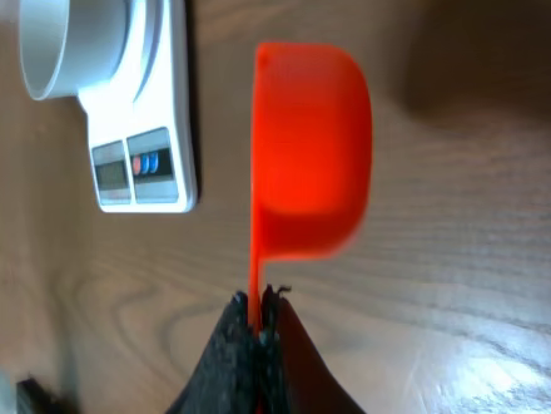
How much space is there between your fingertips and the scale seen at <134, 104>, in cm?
I'd put it at 26.2 centimeters.
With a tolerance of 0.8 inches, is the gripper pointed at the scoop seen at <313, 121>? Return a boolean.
false
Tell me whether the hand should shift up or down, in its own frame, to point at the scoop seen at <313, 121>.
Shift up.
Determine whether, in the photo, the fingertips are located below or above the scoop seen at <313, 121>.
The fingertips appear below the scoop seen at <313, 121> in the photo.
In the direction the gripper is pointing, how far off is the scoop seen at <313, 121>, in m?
Something like 0.026 meters.
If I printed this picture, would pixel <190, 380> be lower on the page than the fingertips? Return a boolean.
True.
